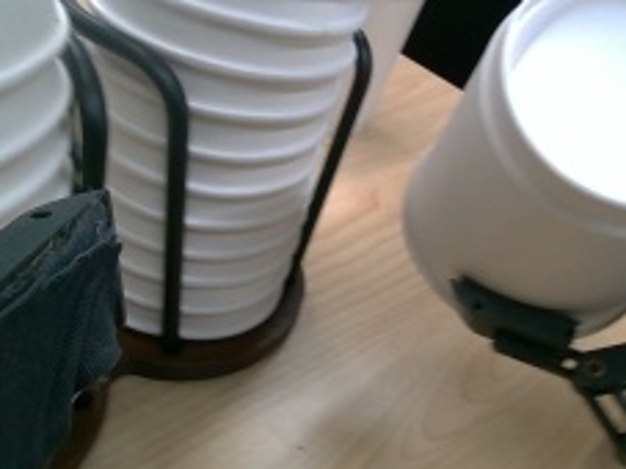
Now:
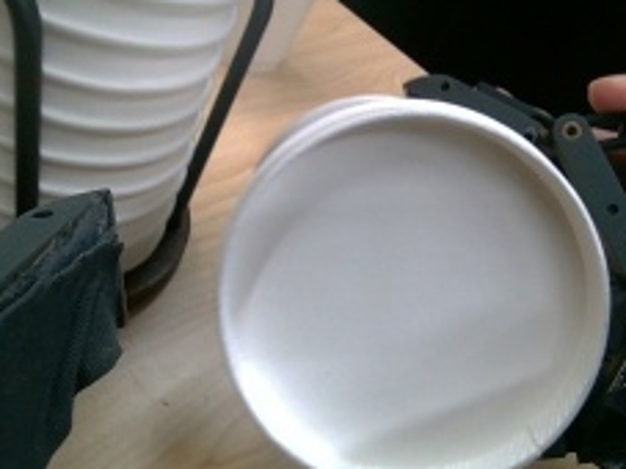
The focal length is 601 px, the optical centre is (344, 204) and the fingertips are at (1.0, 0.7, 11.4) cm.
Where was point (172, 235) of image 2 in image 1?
[290, 291]
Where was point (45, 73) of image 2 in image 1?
[190, 152]
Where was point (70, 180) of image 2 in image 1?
[206, 244]
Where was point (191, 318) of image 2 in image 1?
[315, 367]
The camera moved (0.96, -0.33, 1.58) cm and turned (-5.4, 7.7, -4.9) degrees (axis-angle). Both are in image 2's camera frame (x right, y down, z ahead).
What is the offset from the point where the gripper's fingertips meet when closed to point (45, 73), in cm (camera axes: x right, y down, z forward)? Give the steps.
Match in image 1: (190, 152)
Lens distortion: small
With the camera's turn undone = (190, 152) rotated by (5.4, -7.7, 4.9) degrees = (105, 73)
Parallax in x = 105 - 45 = 60 px
Pixels from centre = 105 - 344 = -239 px
Depth = (focal length * move right - pixels from centre * move ahead) / parallax = (601 * 0.96 - (-239) * 1.58) / 60 = (576.96 - (-377.62)) / 60 = 954.58 / 60 = 15.9 cm
Right of the camera = (x - centre x) * depth / focal length = (45 - 344) * 15.9 / 601 = -7.9 cm
Down from the camera = (y - centre y) * depth / focal length = (73 - 204) * 15.9 / 601 = -3.5 cm
Offset = (right, down, depth) - fingertips = (-7.9, -3.5, 15.9) - (1.0, 0.7, 11.4) = (-8.9, -4.2, 4.5) cm
Is that point where the fingertips would close? no
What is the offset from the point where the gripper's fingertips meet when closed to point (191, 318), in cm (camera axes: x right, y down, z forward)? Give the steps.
Match in image 1: (315, 367)
Lens distortion: small
With the camera's turn undone = (315, 367) rotated by (5.4, -7.7, 4.9) degrees = (223, 303)
Parallax in x = 223 - 191 = 32 px
Pixels from centre = 223 - 344 = -121 px
Depth = (focal length * move right - pixels from centre * move ahead) / parallax = (601 * 0.96 - (-121) * 1.58) / 32 = (576.96 - (-191.18)) / 32 = 768.14 / 32 = 24.0 cm
Right of the camera = (x - centre x) * depth / focal length = (191 - 344) * 24.0 / 601 = -6.1 cm
Down from the camera = (y - centre y) * depth / focal length = (318 - 204) * 24.0 / 601 = 4.6 cm
Offset = (right, down, depth) - fingertips = (-6.1, 4.6, 24.0) - (1.0, 0.7, 11.4) = (-7.1, 3.9, 12.6) cm
Is that point where the fingertips would close? no
